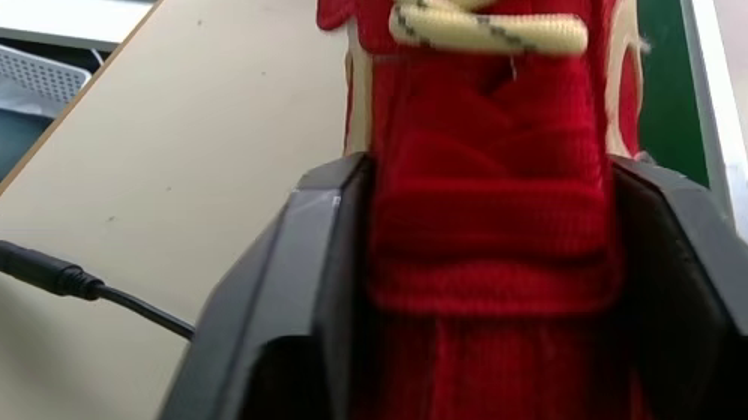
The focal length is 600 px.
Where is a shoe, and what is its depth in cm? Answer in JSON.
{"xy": [484, 2], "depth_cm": 8.9}
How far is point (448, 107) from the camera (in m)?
0.089
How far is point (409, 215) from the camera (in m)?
0.081
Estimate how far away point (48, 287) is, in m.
0.181
